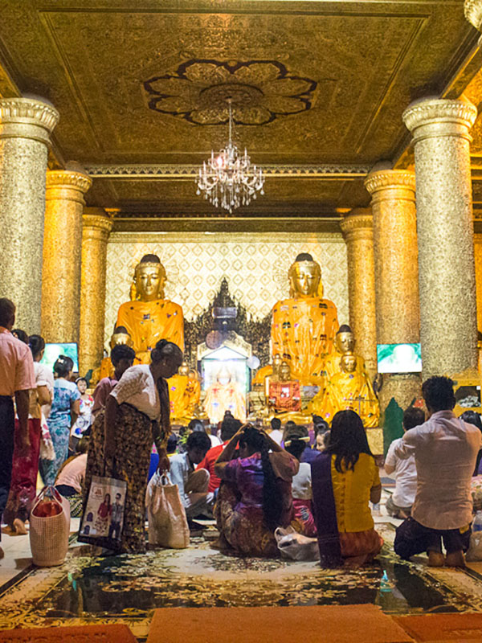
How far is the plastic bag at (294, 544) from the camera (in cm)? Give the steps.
Edge pixels: (276, 544), (317, 544)
Physical size ≈ 25.0 cm
Size in pixels = 317 − 276 = 41 px
Focal length ≈ 720 px
Depth = focal length × physical size ÷ size in pixels = 720 × 25.0 ÷ 41 = 439.0 cm
